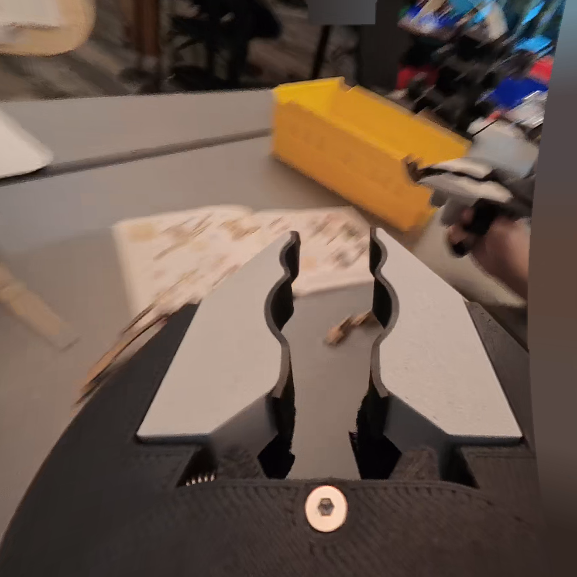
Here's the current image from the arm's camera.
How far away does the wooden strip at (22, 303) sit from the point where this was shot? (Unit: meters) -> The camera is 0.304 meters from the wooden strip at (22, 303).
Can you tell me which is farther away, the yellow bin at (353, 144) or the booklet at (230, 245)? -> The yellow bin is farther.
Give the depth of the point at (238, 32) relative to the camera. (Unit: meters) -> 2.269 meters from the camera.
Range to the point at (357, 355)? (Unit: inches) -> It's about 13.2 inches away.
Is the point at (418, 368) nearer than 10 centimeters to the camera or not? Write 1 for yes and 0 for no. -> 1
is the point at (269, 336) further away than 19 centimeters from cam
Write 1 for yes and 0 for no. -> 0
